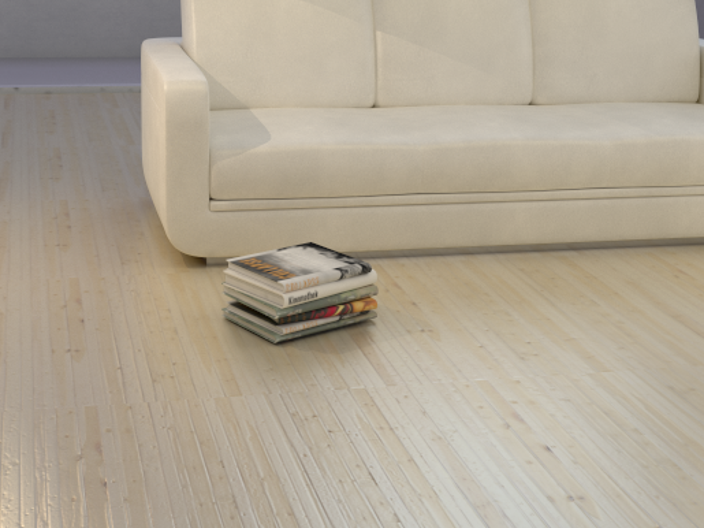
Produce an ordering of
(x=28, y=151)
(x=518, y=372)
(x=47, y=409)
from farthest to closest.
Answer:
1. (x=28, y=151)
2. (x=518, y=372)
3. (x=47, y=409)

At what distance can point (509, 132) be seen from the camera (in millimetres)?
3767

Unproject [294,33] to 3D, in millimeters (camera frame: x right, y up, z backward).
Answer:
(-192, 771, -4024)

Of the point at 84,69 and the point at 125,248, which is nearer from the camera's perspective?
the point at 125,248

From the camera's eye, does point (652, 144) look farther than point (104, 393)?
Yes

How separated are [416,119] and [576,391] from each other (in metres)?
1.36

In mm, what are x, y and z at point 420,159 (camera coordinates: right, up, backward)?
(204, 315, -3647)

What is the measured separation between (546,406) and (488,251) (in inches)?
45.8

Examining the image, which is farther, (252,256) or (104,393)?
(252,256)

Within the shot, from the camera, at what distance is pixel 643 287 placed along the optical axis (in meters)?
3.56

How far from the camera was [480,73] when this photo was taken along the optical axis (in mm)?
4195

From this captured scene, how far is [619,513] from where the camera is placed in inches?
89.7

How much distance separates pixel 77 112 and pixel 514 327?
332cm

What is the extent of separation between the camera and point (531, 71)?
4.28 metres

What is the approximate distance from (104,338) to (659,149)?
6.12 ft

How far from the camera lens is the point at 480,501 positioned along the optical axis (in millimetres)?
2298

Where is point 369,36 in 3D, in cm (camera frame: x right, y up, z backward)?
(6, 78, -412)

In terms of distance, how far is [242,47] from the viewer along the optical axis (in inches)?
157

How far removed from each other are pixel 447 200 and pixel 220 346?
1030mm

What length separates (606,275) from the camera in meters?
3.66

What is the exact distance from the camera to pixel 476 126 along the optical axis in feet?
12.5

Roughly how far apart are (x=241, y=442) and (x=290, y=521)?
332 millimetres

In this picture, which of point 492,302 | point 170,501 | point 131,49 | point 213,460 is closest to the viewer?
point 170,501
